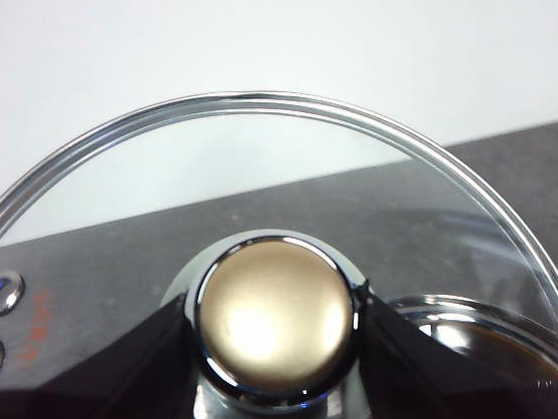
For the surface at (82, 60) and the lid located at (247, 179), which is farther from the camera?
the lid located at (247, 179)
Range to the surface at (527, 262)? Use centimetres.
around 18.8 cm
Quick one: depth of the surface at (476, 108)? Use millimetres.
around 847 mm
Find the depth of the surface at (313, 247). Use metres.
around 0.110 m
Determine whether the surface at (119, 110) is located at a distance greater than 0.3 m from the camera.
yes
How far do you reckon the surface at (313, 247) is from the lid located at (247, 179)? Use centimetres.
around 71.1 cm
